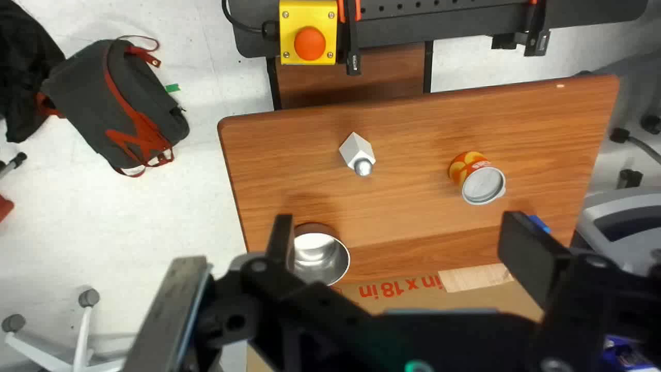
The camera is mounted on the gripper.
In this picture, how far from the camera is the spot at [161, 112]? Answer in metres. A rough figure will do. roughly 1.18 m
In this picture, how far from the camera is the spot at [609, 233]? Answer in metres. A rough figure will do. roughly 1.11 m
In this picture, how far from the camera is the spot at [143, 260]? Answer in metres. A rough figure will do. roughly 1.58 m
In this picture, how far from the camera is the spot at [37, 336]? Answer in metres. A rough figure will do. roughly 1.73 m
